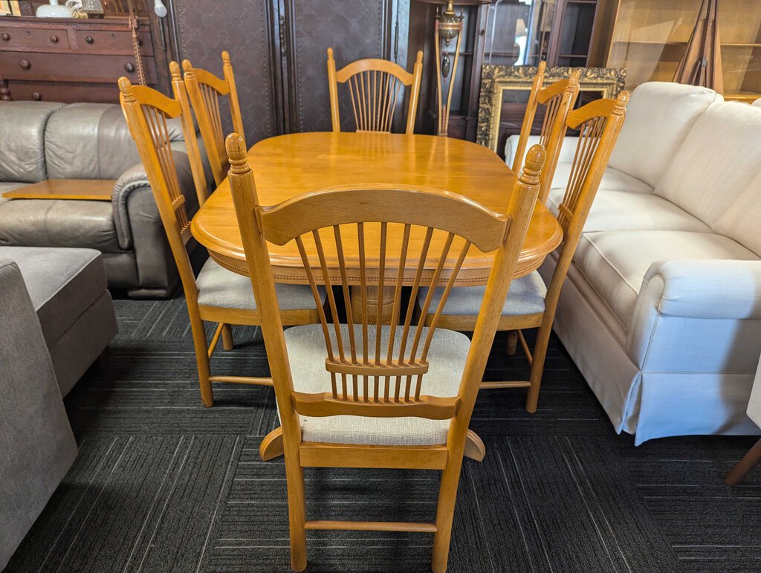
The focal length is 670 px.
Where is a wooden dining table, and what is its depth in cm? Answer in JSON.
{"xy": [371, 166], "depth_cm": 219.7}
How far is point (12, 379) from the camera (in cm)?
158.1
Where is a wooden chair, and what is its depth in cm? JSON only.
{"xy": [173, 214], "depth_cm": 184.9}
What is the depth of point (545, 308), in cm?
194.9
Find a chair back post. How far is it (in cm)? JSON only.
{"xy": [271, 337], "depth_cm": 130.4}
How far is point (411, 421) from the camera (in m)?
1.443
